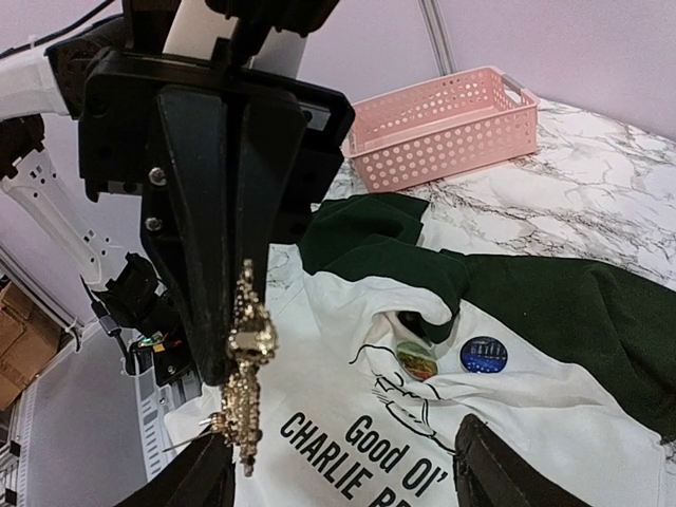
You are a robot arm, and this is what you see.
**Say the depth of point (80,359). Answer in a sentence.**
The camera is separated from point (80,359) by 22.3 inches.

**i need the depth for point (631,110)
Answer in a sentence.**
The range from the camera to point (631,110) is 16.6 inches.

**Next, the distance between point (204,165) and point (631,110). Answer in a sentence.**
The vector from point (204,165) to point (631,110) has a length of 25.4 inches.

